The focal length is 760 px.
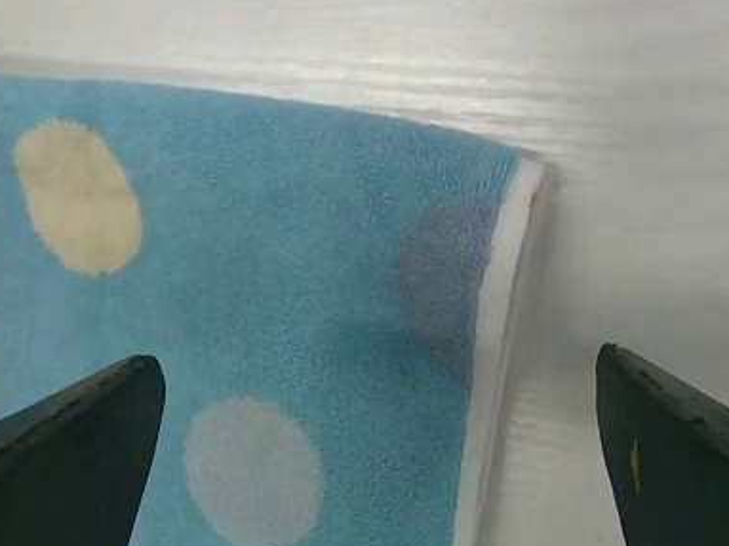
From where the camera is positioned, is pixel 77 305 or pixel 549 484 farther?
pixel 77 305

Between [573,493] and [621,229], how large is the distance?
0.067 meters

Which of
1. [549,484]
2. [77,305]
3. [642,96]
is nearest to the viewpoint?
[642,96]

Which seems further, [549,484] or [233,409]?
[233,409]

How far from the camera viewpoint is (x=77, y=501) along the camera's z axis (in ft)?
0.369

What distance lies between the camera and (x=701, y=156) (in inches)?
6.46

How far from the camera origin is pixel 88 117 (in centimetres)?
22.3

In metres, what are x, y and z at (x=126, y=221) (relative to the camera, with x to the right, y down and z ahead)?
(-0.069, -0.015, 0.223)

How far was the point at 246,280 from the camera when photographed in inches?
8.24

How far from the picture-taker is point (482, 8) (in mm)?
178

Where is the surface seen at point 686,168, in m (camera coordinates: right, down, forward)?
(0.073, -0.024, 0.166)

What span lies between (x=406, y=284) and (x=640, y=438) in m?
0.078

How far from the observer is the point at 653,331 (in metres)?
0.173

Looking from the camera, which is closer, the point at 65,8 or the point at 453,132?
the point at 453,132

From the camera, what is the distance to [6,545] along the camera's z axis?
0.093m

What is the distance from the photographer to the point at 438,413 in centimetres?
18.9

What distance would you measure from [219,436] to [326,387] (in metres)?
0.039

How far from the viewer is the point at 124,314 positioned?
0.228m

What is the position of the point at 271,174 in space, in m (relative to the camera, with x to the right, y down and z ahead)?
(-0.025, -0.026, 0.203)

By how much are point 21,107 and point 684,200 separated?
0.190 m

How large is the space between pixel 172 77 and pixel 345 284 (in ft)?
0.251

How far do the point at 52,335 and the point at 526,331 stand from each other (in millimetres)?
148

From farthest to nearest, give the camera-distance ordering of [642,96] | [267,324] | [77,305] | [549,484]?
[77,305]
[267,324]
[549,484]
[642,96]
